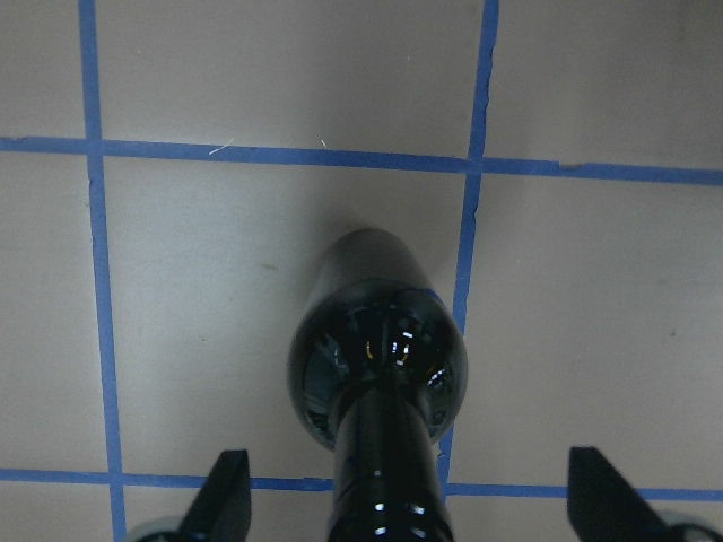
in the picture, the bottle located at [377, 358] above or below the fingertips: above
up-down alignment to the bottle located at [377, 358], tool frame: 2.7 centimetres up
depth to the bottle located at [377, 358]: 17.5 centimetres
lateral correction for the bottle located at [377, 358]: 0.8 centimetres left
